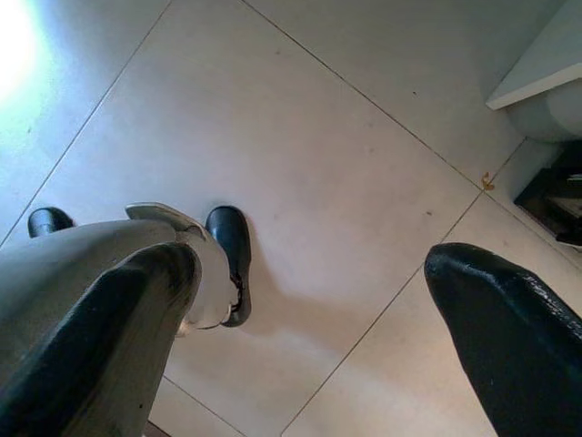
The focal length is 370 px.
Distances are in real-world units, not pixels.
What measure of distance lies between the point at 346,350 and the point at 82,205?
0.511 metres

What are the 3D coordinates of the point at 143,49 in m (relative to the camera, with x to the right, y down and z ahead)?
(-0.231, -0.263, 0.581)

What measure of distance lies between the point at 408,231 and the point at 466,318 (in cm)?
55.1

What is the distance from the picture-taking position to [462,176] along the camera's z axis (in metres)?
0.601

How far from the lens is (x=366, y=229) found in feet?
2.000

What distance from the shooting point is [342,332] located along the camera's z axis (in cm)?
62.8

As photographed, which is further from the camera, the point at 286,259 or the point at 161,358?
the point at 286,259

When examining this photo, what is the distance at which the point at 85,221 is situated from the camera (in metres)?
0.615

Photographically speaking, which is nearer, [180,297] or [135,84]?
[180,297]

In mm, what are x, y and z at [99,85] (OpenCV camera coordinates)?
(-305, -210, 590)

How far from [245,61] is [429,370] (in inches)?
23.70

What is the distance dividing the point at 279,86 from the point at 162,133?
0.204 metres

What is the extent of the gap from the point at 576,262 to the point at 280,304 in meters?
0.500

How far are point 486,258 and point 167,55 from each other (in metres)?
0.612

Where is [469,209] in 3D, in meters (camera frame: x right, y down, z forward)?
(0.300, -0.009, 0.606)

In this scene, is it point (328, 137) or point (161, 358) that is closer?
point (161, 358)

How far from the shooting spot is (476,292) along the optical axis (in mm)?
78

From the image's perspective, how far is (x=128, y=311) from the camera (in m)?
0.068

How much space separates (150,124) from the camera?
594 millimetres

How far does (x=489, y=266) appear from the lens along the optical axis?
0.077 meters

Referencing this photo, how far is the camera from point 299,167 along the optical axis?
598 millimetres
